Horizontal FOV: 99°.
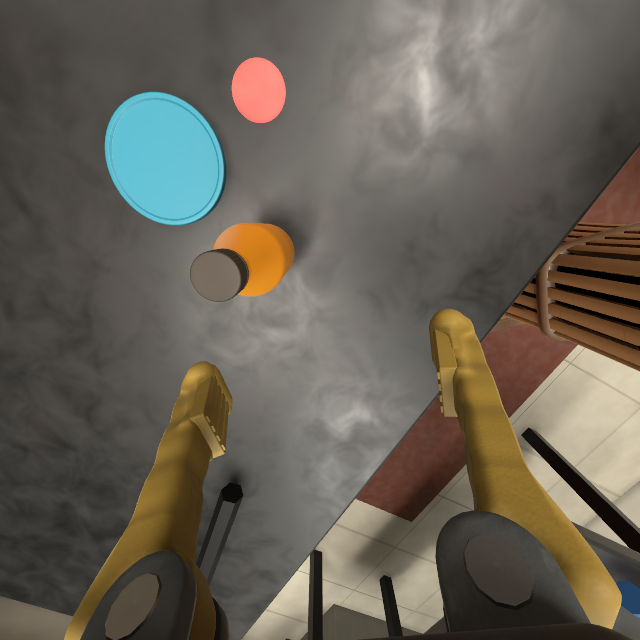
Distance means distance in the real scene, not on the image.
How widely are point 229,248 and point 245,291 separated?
3.9cm

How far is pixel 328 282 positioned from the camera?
35.0 centimetres

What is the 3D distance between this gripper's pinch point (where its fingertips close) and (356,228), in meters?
0.238

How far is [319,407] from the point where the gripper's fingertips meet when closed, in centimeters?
29.9

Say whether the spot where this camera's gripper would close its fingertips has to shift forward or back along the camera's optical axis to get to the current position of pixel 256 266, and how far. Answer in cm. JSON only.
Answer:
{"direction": "forward", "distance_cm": 7.1}

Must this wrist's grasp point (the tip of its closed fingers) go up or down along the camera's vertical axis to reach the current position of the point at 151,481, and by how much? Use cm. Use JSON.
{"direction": "down", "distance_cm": 2.7}

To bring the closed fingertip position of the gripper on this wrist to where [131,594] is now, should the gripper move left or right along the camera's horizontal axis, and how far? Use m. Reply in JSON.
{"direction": "left", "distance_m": 0.038}

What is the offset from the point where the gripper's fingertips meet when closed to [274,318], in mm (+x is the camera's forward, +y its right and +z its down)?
(231, -63, -22)

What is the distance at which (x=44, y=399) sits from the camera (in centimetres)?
40.8

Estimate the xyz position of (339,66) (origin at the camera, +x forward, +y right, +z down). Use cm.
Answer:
(27.7, 2.0, -25.9)

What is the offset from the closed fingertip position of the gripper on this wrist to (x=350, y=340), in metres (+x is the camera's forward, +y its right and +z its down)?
(0.242, 0.040, 0.008)

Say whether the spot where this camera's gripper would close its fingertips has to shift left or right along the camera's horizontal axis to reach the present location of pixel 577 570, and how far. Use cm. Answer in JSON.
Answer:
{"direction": "right", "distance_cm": 3.8}

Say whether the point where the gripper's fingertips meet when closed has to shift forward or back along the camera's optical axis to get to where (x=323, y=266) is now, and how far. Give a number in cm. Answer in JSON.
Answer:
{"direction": "forward", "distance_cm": 20.9}

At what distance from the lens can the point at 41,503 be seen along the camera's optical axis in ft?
1.567

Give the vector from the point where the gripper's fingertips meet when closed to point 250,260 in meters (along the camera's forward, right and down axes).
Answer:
(0.065, -0.053, -0.064)

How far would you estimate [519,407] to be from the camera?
54.53 inches

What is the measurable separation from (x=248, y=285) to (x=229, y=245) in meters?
0.032

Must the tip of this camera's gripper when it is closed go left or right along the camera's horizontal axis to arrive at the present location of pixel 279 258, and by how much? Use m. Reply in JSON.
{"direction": "left", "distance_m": 0.037}

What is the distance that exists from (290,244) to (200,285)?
15.6cm

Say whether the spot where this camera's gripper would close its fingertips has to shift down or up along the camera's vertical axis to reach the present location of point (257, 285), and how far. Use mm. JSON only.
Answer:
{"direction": "up", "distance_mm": 48}
